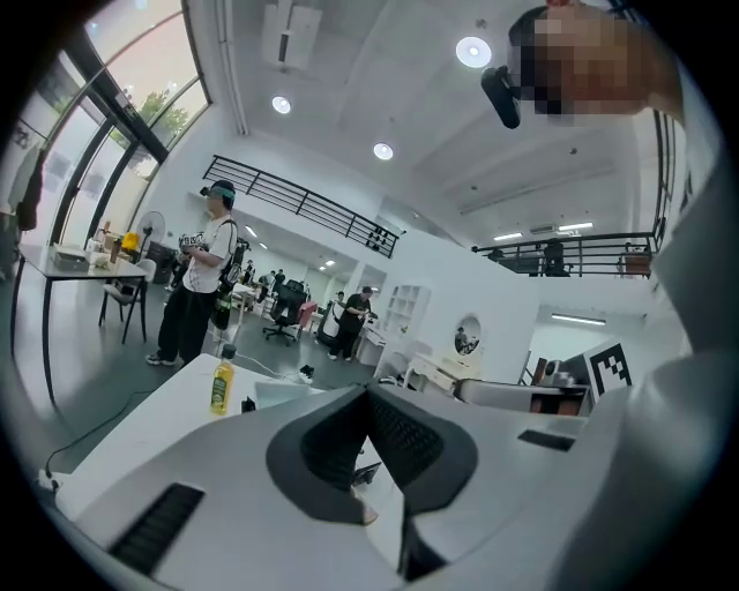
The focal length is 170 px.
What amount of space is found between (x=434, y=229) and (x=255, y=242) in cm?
601.0

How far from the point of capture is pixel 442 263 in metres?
3.132

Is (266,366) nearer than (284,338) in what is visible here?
Yes

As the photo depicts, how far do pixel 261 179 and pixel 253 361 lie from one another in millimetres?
4418

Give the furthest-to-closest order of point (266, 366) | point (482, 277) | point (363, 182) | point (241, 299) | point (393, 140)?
point (363, 182), point (393, 140), point (241, 299), point (482, 277), point (266, 366)

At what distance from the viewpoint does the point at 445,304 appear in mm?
2804

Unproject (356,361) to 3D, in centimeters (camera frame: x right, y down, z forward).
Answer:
(-25.7, 131.3, 327.4)

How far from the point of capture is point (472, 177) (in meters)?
3.815

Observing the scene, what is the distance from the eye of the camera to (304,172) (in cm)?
405.2

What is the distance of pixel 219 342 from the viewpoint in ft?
6.138

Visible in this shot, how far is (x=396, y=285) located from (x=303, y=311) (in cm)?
212.3

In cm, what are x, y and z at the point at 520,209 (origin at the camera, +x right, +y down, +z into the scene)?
(432.4, -245.8, 377.7)

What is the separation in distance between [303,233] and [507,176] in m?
5.570

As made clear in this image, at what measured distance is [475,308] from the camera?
2.340 metres

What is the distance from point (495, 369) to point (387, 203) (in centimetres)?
517.3

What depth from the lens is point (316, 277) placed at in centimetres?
567.2

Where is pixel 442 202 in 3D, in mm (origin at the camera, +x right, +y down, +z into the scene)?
(2381, -3004, 5027)

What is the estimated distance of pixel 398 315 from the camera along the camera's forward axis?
3.434m

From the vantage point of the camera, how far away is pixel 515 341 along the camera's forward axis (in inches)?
68.36

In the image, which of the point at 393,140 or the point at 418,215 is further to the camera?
the point at 418,215

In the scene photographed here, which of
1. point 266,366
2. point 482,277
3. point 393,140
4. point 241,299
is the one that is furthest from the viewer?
point 393,140

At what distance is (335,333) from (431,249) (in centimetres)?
262.7

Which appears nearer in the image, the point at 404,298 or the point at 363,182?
the point at 404,298
